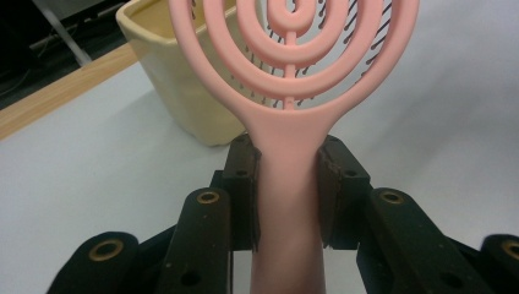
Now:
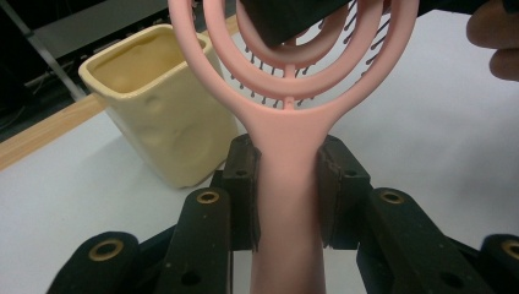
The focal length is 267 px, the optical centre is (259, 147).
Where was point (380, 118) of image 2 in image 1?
[415, 85]
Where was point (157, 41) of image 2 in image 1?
out of view
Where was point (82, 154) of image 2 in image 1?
[107, 112]
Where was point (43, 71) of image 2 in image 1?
[47, 33]
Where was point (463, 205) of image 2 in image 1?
[502, 173]
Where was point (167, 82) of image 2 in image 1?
hidden
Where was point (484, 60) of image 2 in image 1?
out of view
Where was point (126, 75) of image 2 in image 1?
[160, 26]
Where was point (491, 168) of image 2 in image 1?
out of view
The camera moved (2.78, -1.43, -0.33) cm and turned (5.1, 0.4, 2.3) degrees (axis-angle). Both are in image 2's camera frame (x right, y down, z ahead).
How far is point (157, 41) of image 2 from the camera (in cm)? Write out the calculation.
Match in image 1: out of view, so can't triangulate
Depth ≈ 22.9 cm
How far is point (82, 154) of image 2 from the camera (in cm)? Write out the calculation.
Match in image 1: (107, 112)
Lens distortion: small
Corrected for the turn = (107, 112) rotated by (-5.1, -0.4, -2.3) degrees = (105, 142)
Disparity in x = 105 - 82 = 23 px
Pixels from centre = 105 - 259 = -154 px
Depth = (focal length × move right - pixels from centre × move ahead) / disparity = (267 × 2.78 - (-154) × (-0.33)) / 23 = (742.26 - 50.82) / 23 = 691.44 / 23 = 30.1 cm
